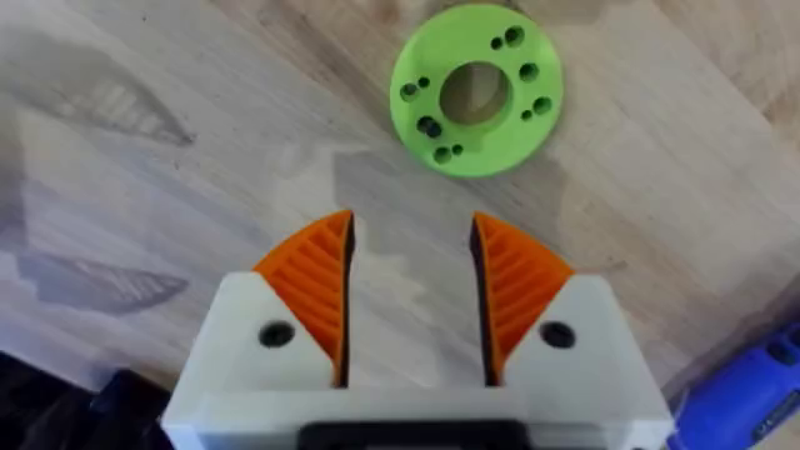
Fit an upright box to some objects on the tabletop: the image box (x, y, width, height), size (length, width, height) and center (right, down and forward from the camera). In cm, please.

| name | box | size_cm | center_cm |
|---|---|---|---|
| green round disc | [390, 5, 174, 173] | [8.6, 8.4, 2.1] | [3.9, -7.0, 24.3] |

